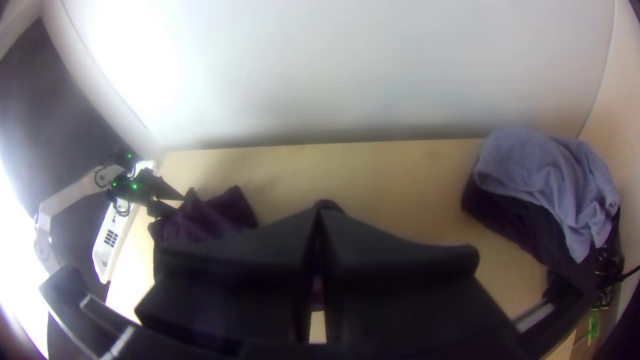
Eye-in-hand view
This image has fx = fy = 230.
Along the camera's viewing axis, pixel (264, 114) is 25.9 inches out.
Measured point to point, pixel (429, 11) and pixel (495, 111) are 11.7 inches apart.
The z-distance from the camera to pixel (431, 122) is 20.4 inches.
